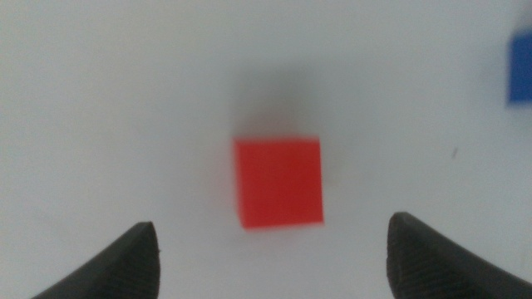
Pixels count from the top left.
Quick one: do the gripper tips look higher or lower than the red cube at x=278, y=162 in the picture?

lower

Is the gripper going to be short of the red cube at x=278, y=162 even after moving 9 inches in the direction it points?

no

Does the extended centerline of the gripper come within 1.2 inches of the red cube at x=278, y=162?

yes

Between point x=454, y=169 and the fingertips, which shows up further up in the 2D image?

point x=454, y=169

